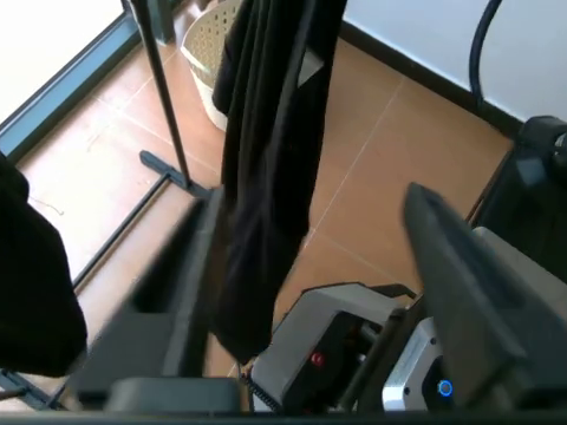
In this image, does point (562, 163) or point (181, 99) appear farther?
point (181, 99)

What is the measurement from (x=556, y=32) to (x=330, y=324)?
119.1 cm

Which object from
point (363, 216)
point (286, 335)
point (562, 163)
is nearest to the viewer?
point (562, 163)

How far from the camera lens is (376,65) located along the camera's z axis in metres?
1.681

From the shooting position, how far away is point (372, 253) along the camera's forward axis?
135.7cm

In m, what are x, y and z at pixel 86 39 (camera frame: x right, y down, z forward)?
(-0.759, -0.670, 1.488)

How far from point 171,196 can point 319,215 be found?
52.7 cm

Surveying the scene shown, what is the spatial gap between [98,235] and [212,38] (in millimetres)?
781

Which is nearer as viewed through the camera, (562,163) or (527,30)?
(562,163)

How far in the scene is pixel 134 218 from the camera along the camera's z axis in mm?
1318

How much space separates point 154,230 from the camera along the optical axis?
1.311 meters

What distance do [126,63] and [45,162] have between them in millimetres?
517

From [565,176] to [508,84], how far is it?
1.214m

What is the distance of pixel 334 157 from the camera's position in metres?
1.491

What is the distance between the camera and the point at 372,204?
4.684 feet

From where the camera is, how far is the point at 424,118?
1.594m

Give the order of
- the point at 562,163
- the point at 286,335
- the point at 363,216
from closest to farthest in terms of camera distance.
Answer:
1. the point at 562,163
2. the point at 286,335
3. the point at 363,216

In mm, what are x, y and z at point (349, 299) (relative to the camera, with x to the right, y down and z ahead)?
(179, 237, 1048)

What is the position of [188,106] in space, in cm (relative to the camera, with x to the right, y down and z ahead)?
(-37.0, -41.2, 150.5)

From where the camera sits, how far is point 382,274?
1333 mm

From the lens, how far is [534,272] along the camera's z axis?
1.461 ft

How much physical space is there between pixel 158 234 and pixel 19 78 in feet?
2.387
